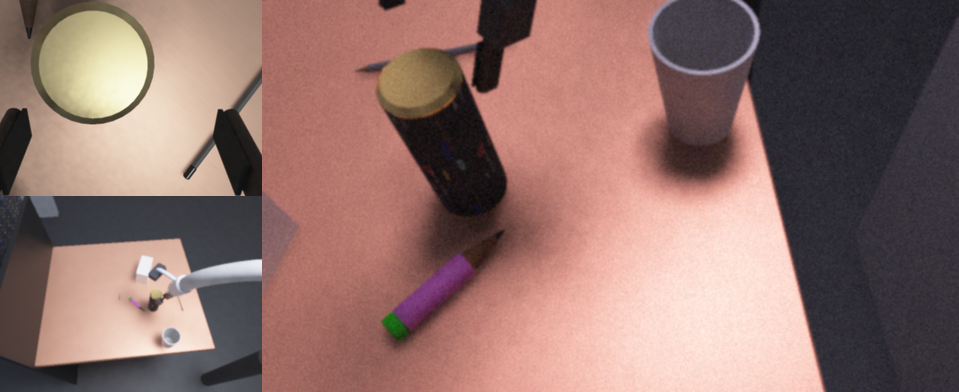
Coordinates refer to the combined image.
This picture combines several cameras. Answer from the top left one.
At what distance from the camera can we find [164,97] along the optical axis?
0.274 m

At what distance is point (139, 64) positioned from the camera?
12.9cm

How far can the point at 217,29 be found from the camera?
26.8cm

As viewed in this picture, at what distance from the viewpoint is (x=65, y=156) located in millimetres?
272

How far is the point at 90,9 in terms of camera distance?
0.402ft

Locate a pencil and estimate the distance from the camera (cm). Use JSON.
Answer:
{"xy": [238, 107], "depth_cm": 27.9}

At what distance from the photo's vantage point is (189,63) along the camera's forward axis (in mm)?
271

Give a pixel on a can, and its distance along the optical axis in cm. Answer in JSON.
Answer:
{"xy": [92, 63], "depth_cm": 12.6}

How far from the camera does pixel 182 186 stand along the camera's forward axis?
294 millimetres

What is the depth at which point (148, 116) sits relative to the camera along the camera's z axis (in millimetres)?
275
